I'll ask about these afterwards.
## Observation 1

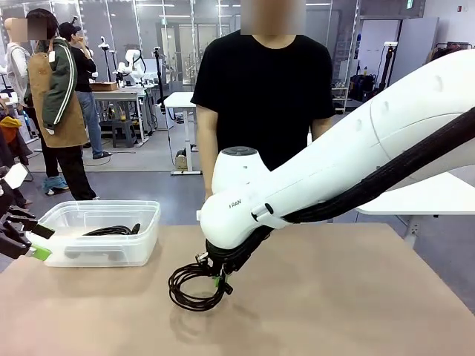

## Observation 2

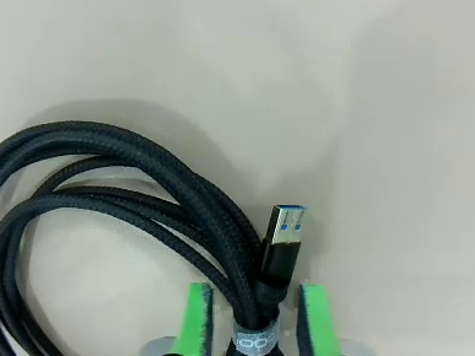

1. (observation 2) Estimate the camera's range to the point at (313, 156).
0.143 meters from the camera.
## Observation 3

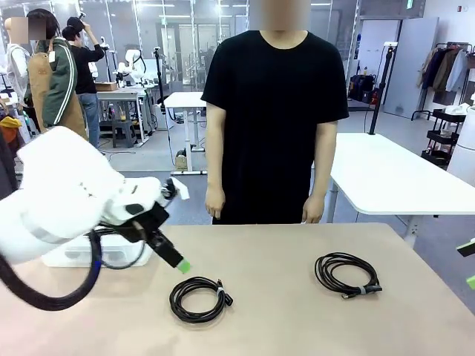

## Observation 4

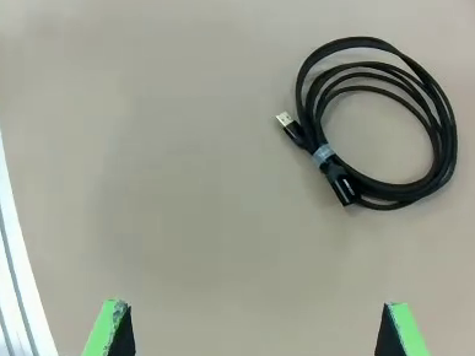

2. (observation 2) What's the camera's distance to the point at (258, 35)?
0.134 meters or so.
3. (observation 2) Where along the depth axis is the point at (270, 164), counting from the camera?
I'd say 0.146 meters.
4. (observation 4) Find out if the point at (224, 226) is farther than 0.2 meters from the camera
yes
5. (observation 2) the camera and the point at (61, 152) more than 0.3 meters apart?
no
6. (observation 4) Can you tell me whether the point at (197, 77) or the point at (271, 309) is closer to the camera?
the point at (271, 309)
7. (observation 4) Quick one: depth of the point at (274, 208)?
About 0.360 meters from the camera.
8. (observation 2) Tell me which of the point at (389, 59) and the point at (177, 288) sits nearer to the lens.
The nearer one is the point at (389, 59).
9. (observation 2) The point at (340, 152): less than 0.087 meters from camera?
no
